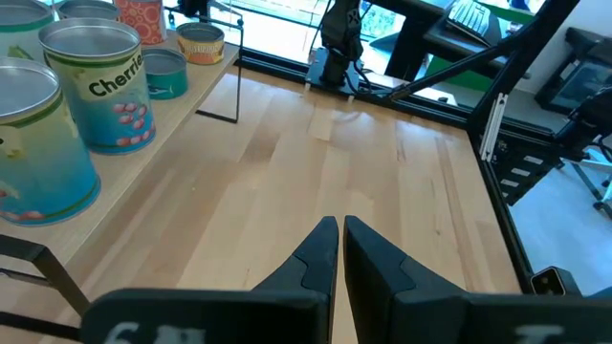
The picture puts the tall cans at (96, 86) at a depth of 238 mm.
The picture puts the spot at pixel (456, 268) at a depth of 464 mm.
The nearer to the camera, of the spot at pixel (391, 226) and the spot at pixel (576, 112), is the spot at pixel (391, 226).
The distance between the lens and the spot at pixel (139, 259) is 373 mm.
The camera is separated from the spot at pixel (127, 214) by 411 mm.
The extra depth of the spot at pixel (459, 159) over the spot at pixel (100, 219) is 427 mm.
Taking depth into account, the spot at pixel (139, 259) and the tall cans at (96, 86) are 221 mm apart.
